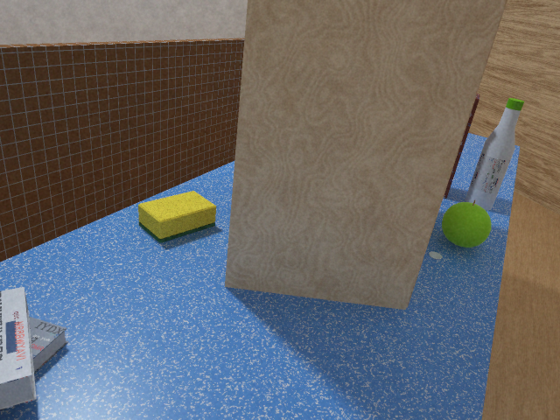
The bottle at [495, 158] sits 0.849 meters from the camera.
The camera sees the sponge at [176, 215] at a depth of 0.646 meters.
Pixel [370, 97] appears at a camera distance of 0.447 meters.
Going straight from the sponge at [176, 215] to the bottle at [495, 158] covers 0.634 meters.
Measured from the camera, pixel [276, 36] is 0.428 meters away.
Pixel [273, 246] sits 0.539 meters from the camera.
